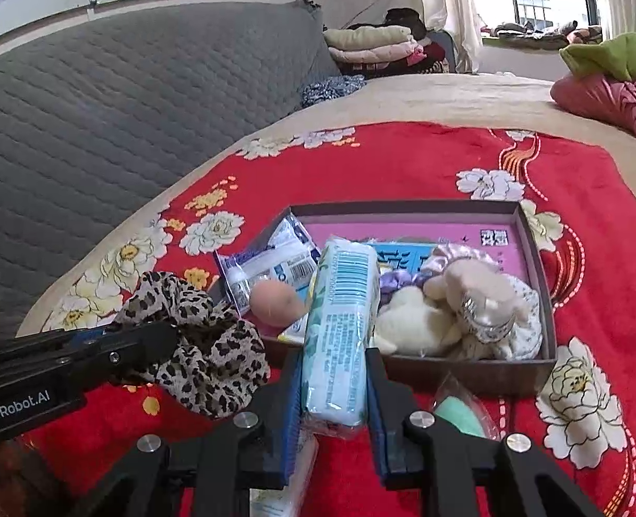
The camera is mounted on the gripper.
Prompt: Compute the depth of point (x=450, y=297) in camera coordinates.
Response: 18.8 centimetres.

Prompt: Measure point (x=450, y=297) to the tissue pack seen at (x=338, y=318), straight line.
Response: 10.3 centimetres.

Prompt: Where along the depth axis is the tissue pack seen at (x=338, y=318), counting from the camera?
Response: 11.7 centimetres.

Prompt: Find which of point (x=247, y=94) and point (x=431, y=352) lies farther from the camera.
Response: Point (x=247, y=94).

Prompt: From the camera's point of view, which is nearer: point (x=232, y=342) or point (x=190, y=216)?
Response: Point (x=232, y=342).

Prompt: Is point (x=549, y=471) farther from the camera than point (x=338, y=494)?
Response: No.

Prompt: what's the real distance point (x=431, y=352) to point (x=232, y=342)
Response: 12.3 centimetres.

